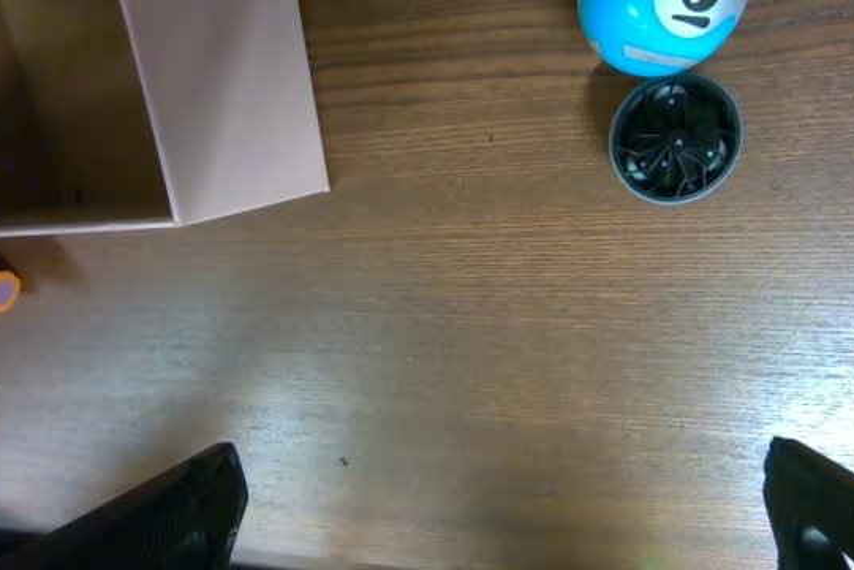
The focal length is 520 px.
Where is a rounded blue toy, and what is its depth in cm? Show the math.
Location: (650, 37)
Endpoints: (589, 38), (726, 38)
Span in pixels = 726 - 589 = 137 px
Physical span ~ 4.8 cm
Depth = focal length * physical span / span in pixels = 520 * 4.8 / 137 = 18.2 cm
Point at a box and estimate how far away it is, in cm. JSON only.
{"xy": [158, 81], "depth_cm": 17.4}
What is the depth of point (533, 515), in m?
0.311
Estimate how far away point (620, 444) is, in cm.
28.3
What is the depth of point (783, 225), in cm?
23.2
